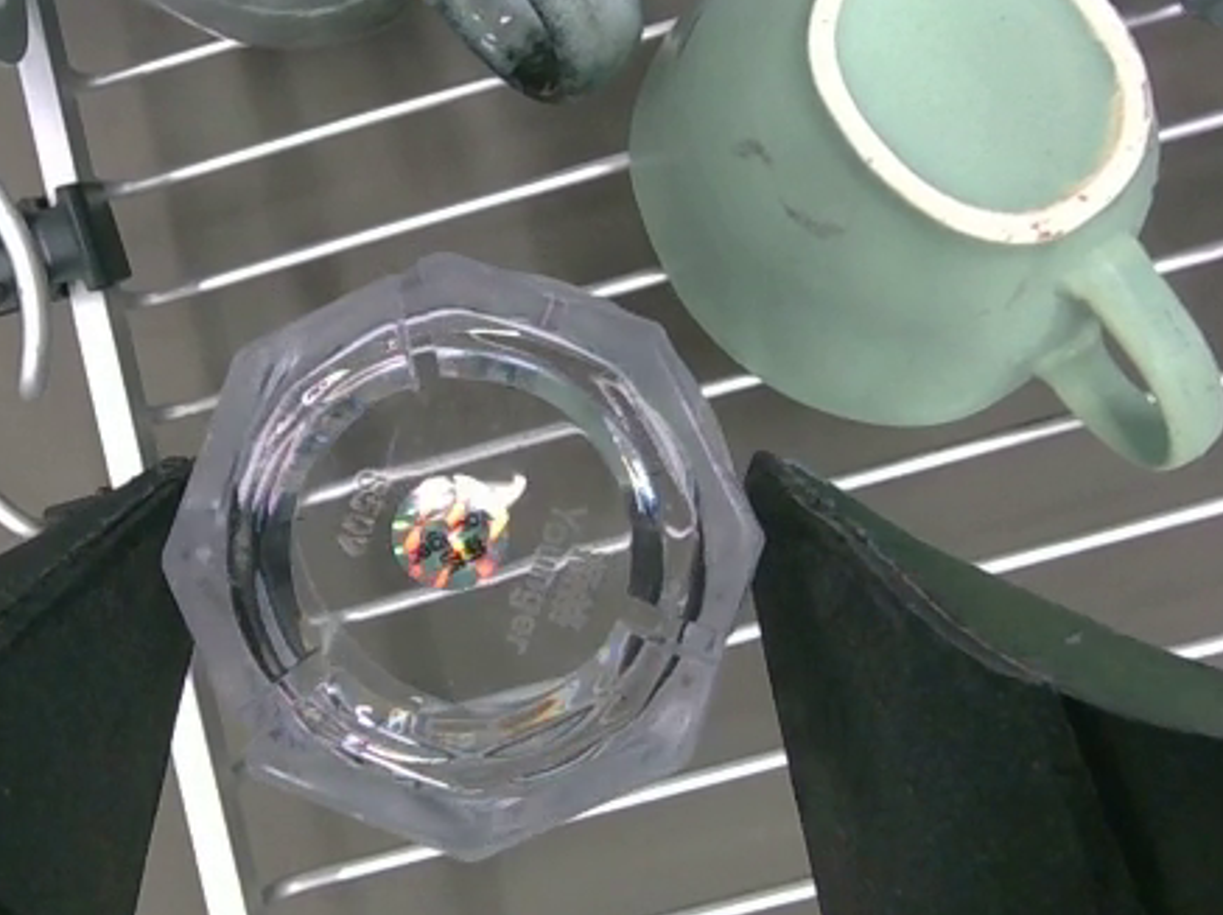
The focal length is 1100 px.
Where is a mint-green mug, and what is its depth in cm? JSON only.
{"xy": [896, 124], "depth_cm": 15.2}
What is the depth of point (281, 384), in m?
0.125
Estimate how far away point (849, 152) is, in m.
0.153
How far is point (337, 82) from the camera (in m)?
0.267
